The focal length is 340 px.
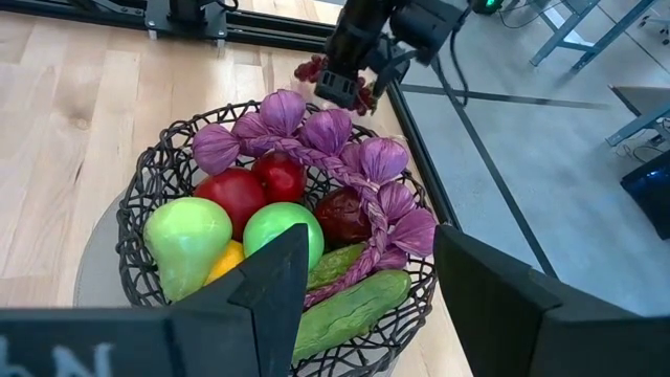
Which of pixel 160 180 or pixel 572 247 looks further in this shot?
pixel 572 247

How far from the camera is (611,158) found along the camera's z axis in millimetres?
2412

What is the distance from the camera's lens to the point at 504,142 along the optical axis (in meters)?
2.150

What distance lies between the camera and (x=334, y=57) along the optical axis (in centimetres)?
47.7

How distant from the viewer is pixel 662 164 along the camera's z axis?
2063 millimetres

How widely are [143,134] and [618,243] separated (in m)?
2.435

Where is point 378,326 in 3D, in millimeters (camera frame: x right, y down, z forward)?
(47, 144, 349)

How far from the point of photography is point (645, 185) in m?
2.133

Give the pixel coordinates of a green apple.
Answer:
(274, 226)

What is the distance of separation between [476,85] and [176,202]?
101.56 inches

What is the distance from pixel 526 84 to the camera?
105.27 inches

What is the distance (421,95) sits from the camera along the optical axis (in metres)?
2.187

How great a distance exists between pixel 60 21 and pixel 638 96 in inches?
160.26

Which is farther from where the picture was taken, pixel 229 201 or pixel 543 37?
pixel 543 37

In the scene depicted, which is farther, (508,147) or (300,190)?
(508,147)

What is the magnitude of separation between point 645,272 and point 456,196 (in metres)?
1.170

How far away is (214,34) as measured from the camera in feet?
1.961

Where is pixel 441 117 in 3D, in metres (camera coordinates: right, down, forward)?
(0.678, -0.431, 2.117)
